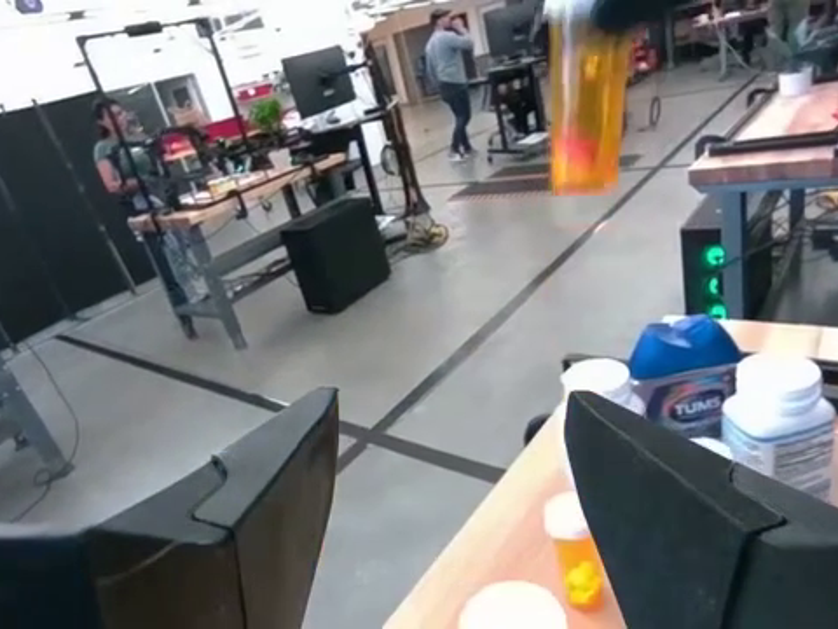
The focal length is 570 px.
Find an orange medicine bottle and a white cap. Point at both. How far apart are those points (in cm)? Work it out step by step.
Orange medicine bottle: pixel (589, 53), depth ≈ 17.6 cm
White cap: pixel (566, 523), depth ≈ 28.5 cm
Difference in the image plane ≈ 18.8 cm
Depth difference = 28.5 − 17.6 = 10.9 cm
Distance = √(difference in the image plane² + depth difference²) = √(18.8² + 10.9²) = 21.7 cm
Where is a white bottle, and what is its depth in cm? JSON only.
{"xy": [779, 413], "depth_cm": 30.5}
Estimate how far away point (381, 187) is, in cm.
525.3
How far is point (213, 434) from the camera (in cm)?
255.2
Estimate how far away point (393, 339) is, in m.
2.977
